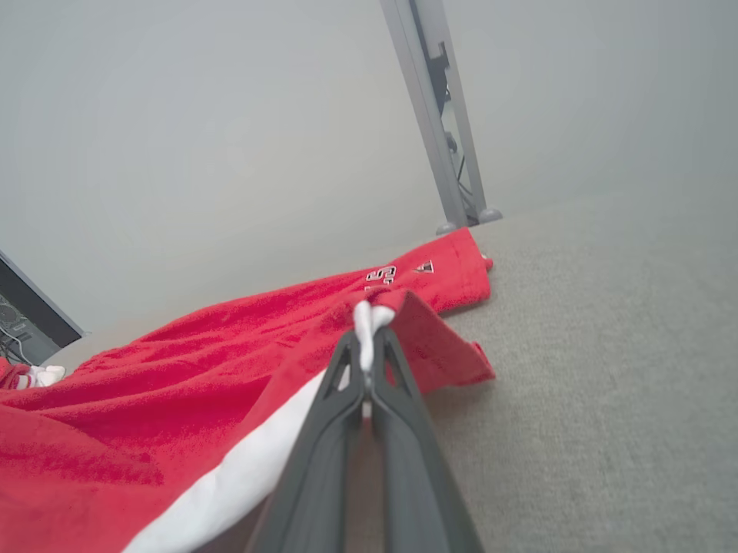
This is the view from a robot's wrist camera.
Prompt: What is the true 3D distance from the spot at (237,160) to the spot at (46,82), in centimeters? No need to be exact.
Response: 33 cm

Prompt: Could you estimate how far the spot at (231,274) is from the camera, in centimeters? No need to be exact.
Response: 77 cm

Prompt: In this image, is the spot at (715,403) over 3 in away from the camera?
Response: Yes

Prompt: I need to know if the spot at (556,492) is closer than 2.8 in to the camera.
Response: No

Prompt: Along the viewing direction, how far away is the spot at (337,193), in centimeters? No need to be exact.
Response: 64 cm

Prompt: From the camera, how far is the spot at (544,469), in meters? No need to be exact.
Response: 0.16 m

